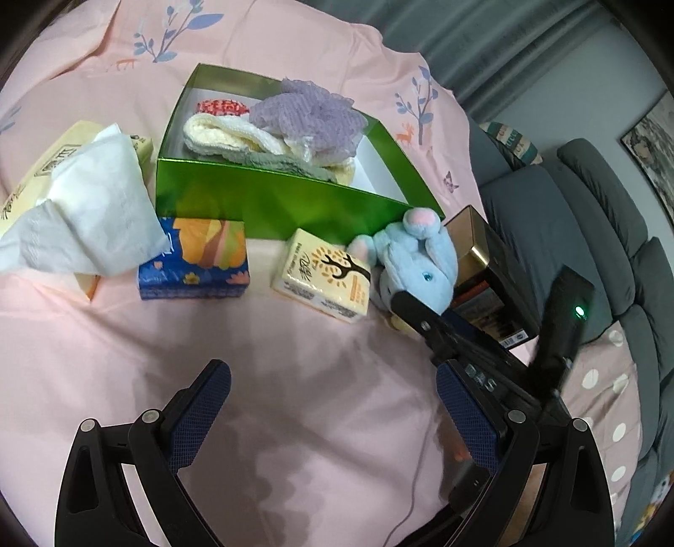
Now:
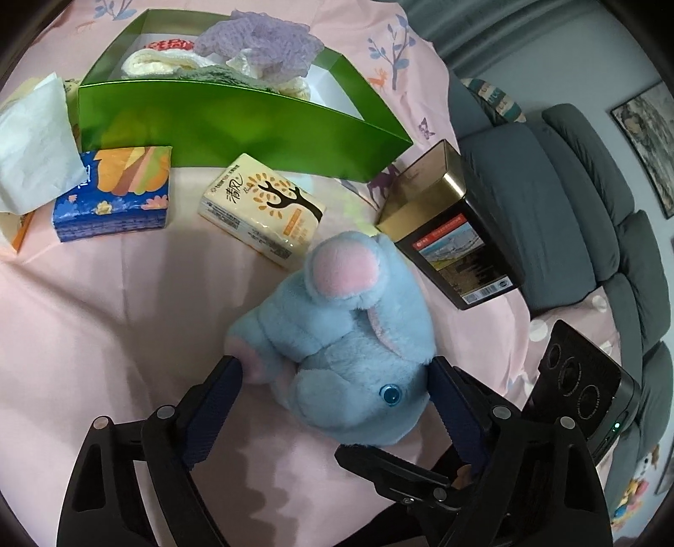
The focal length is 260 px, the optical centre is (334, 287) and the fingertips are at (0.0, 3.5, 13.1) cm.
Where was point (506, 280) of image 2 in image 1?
[522, 333]
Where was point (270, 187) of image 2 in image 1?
[330, 260]
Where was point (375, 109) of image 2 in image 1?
[408, 177]
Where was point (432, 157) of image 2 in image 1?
[460, 223]
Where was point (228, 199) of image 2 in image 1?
[303, 278]
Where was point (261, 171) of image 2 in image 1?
[319, 245]
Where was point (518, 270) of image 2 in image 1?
[532, 323]
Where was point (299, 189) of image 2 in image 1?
[350, 256]
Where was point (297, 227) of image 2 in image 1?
[358, 292]
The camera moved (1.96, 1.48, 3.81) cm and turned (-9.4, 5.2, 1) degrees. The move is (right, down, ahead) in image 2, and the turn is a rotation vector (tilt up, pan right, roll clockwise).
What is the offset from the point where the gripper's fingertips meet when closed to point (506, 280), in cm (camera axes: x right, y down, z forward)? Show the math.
In image 1: (522, 333)
Lens distortion: too large to triangulate
Depth by eye ≈ 22.2 cm
Right of the camera ≈ 17.4 cm
Down from the camera ≈ -0.7 cm
From the fingertips = (right, down, depth) − fingertips = (17.4, -0.7, 22.2) − (0.0, 3.5, 13.1) = (17.4, -4.2, 9.1) cm
If I closed now, would that point be between the fingertips? no
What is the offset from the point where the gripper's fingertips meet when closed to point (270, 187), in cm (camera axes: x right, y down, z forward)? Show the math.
In image 1: (330, 260)
Lens distortion: too large to triangulate
Depth by eye ≈ 15.3 cm
Right of the camera ≈ -4.0 cm
Down from the camera ≈ -6.3 cm
From the fingertips = (right, down, depth) − fingertips = (-4.0, -6.3, 15.3) − (0.0, 3.5, 13.1) = (-4.0, -9.8, 2.2) cm
If I closed now, would that point be between the fingertips? no
